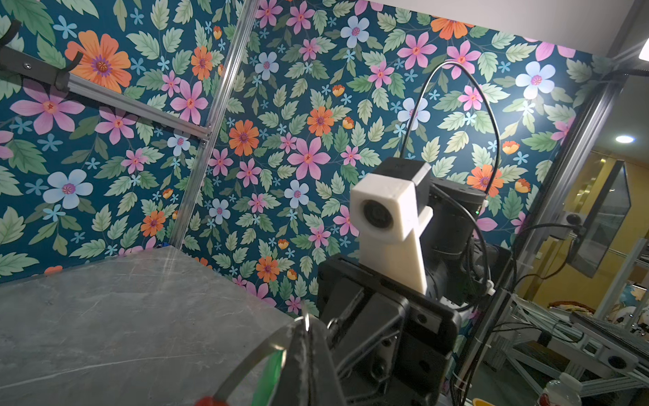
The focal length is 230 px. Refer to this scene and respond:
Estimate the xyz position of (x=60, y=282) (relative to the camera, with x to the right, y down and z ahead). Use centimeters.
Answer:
(-57.7, 16.2, 46.7)

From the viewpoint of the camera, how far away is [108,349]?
392mm

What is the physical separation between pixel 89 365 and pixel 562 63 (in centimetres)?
118.0

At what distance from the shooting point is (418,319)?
0.155 meters

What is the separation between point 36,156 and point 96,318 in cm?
32.2

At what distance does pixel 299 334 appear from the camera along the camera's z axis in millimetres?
83

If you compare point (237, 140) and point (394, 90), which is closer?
point (394, 90)

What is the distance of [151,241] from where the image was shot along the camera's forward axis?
2.466 ft

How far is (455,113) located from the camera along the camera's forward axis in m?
0.671

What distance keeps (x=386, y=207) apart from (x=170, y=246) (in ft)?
2.878

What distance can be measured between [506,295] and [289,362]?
77.7cm

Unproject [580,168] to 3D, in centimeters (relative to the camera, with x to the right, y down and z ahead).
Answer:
(62.5, -7.8, 60.9)

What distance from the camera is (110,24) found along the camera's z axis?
0.449 metres

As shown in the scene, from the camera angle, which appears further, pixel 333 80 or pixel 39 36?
pixel 333 80

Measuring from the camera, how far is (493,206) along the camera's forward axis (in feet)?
2.187

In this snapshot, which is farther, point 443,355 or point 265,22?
point 265,22

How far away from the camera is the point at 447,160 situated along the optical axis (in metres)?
0.677

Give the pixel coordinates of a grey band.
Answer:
[257,353]
